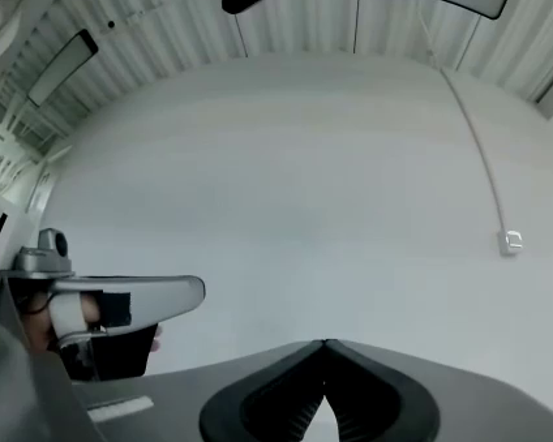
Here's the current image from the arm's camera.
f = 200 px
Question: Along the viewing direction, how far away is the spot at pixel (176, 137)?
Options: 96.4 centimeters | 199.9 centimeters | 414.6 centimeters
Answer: 96.4 centimeters

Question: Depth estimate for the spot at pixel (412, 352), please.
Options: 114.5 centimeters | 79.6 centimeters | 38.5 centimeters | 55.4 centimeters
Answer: 38.5 centimeters

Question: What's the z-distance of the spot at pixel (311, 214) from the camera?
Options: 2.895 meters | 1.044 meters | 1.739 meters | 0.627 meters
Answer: 0.627 meters

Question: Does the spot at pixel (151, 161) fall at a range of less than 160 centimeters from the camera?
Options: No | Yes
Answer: Yes

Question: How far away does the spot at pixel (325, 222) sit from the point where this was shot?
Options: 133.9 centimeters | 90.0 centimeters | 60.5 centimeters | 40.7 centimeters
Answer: 60.5 centimeters

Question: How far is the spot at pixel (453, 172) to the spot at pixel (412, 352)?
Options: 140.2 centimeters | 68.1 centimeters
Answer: 68.1 centimeters

